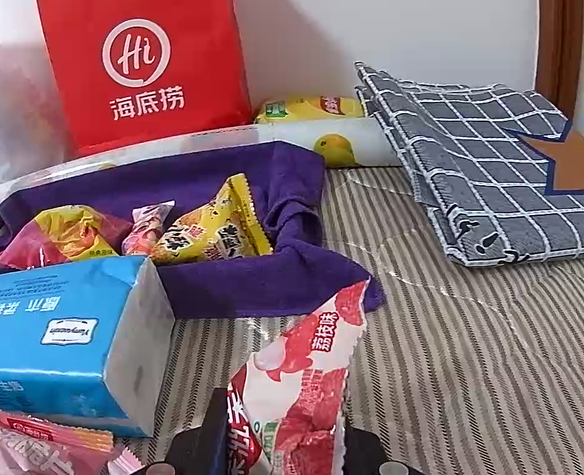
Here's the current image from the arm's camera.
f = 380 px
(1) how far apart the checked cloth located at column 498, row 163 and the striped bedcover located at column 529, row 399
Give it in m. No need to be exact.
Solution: 0.24 meters
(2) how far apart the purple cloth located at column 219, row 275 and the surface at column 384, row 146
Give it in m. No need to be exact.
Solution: 0.26 meters
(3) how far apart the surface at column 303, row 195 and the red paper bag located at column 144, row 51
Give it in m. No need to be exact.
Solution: 0.26 meters
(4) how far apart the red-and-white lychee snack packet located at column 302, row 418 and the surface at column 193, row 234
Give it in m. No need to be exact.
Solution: 0.17 meters
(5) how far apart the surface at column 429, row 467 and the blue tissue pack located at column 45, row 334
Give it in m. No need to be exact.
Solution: 0.18 meters
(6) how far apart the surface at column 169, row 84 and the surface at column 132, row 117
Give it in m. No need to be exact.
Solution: 0.06 meters
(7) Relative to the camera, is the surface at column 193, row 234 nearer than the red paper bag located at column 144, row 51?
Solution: yep
